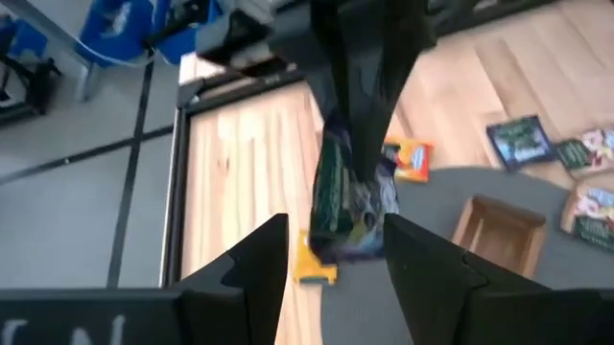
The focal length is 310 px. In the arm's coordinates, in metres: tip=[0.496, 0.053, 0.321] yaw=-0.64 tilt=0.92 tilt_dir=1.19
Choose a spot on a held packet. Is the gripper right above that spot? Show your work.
Held packet: at (350, 195)
Spot straight below the gripper: (352, 248)
Error right in the picture ~ 0.002 m
Error up in the picture ~ 0.023 m
Picture right, in the arm's axes = (cos(yaw), sin(yaw)) = (cos(-0.64), sin(-0.64)) = (0.802, -0.597)
Picture up, in the arm's axes = (-sin(yaw), cos(yaw)) = (0.597, 0.802)
Move = error right * picture right + error up * picture up = 0.002 * (0.802, -0.597) + 0.023 * (0.597, 0.802) = (0.015, 0.017) m
Target = tip + move = (0.496, 0.053) + (0.015, 0.017) = (0.511, 0.070) m
Distance to move = sqrt(0.015**2 + 0.017**2) = 0.023 m
Lined up (within 0.02 m)? 0.023 >= 0.02, so no
